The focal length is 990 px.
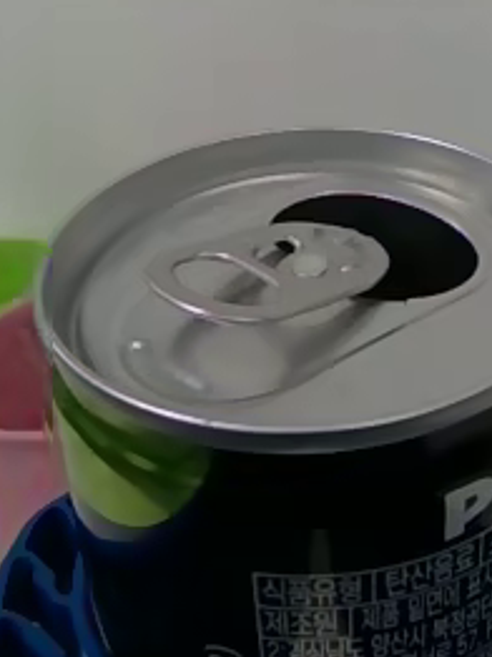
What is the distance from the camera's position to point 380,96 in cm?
42.9

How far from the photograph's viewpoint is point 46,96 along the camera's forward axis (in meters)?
0.58

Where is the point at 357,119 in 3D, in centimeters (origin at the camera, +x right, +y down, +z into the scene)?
(5.1, -9.6, 44.2)

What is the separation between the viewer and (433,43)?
40.0cm

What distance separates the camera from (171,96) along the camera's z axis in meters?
0.52

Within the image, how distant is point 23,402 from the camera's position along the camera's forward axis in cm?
53.0

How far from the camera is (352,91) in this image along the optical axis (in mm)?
438

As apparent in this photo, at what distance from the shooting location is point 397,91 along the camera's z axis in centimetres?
42.1

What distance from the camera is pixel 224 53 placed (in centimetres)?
47.8

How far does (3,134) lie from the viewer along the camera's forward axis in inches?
24.78
